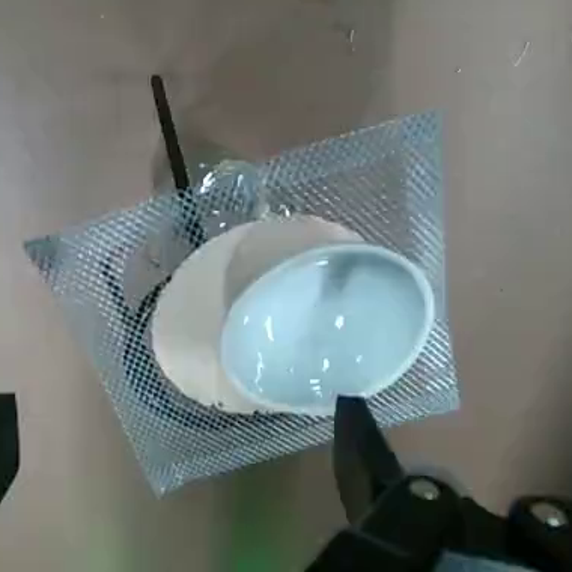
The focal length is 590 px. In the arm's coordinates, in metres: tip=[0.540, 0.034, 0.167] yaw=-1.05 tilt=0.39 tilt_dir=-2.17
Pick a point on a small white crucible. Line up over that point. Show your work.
Small white crucible: at (312, 322)
Going straight down, the gripper lands at: (165, 317)
Error right in the picture: about 0.043 m
Error up in the picture: about 0.008 m
Picture right, in the arm's axes = (cos(yaw), sin(yaw)) = (cos(-1.05), sin(-1.05)) = (0.498, -0.867)
Picture up, in the arm's axes = (-sin(yaw), cos(yaw)) = (0.867, 0.498)
Move = error right * picture right + error up * picture up = 0.043 * (0.498, -0.867) + 0.008 * (0.867, 0.498) = (0.028, -0.033) m
New position = tip + move = (0.540, 0.034) + (0.028, -0.033) = (0.568, 0.001) m
Length of the move = sqrt(0.028^2 + (-0.033)^2) = 0.043 m
Lined up already (within 0.02 m)? 0.043 >= 0.02, so no
